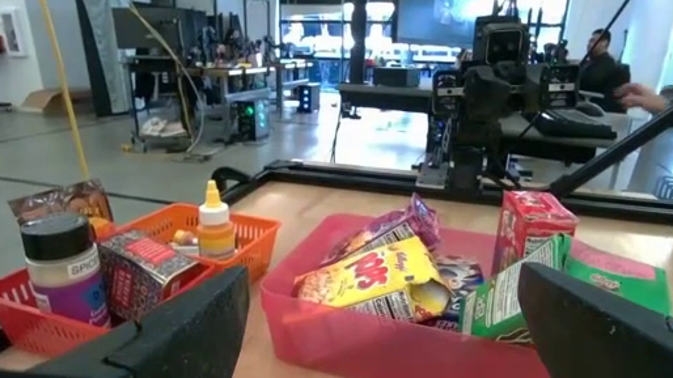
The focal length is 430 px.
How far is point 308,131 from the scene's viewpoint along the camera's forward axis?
5051 millimetres

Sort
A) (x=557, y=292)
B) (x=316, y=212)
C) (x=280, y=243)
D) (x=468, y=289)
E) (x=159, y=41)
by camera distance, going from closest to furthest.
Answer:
(x=557, y=292)
(x=468, y=289)
(x=280, y=243)
(x=316, y=212)
(x=159, y=41)

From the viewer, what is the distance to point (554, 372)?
0.292 ft

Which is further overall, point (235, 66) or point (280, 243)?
point (235, 66)

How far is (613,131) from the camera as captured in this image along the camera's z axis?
979 mm

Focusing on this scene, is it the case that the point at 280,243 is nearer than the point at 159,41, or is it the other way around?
the point at 280,243

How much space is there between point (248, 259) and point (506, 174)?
1.761ft

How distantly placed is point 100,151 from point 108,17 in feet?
5.22

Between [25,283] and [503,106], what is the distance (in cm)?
55.0

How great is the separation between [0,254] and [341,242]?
250.2cm

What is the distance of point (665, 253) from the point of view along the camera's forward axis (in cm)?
54.2

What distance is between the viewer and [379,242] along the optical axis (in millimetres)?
372

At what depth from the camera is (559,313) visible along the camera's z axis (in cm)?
8.7

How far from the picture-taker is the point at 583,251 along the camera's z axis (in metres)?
0.25

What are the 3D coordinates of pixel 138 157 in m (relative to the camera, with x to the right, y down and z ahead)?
(-1.963, -0.308, 4.231)

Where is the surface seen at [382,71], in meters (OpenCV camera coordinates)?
(0.138, -0.346, 1.261)

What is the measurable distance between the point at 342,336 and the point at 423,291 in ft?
0.23

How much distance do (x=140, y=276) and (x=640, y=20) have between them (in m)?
5.10

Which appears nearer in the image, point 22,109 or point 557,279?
point 557,279

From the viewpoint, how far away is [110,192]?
322.0 cm

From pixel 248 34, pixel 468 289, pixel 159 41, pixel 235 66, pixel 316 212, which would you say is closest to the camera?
pixel 468 289

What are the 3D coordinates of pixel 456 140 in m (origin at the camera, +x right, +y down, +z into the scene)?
(0.199, -0.080, 0.705)

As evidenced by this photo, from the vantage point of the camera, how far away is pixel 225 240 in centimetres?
41.0
